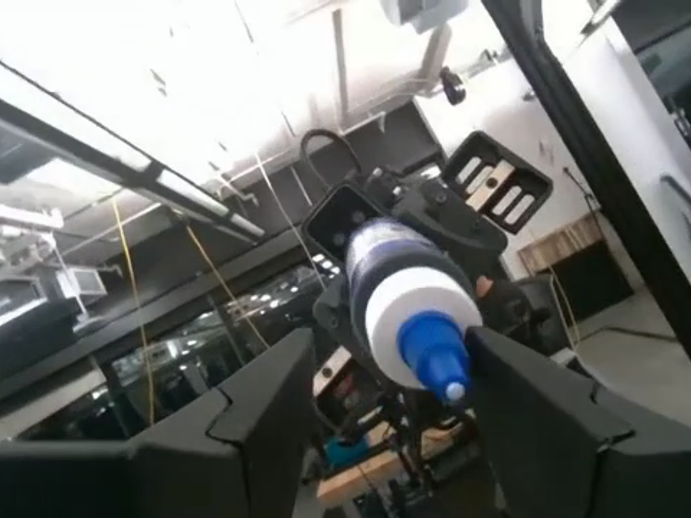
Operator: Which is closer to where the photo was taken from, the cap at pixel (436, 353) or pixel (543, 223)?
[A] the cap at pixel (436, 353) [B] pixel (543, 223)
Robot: [A] the cap at pixel (436, 353)
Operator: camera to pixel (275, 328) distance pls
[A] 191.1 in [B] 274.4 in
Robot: [A] 191.1 in
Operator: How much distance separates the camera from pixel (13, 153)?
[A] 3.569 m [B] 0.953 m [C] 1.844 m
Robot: [C] 1.844 m
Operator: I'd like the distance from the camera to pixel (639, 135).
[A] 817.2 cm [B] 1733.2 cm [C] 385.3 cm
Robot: [C] 385.3 cm
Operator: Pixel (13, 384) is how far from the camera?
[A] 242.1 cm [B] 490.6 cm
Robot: [B] 490.6 cm
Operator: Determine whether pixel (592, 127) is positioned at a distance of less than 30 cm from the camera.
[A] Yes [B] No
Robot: [B] No
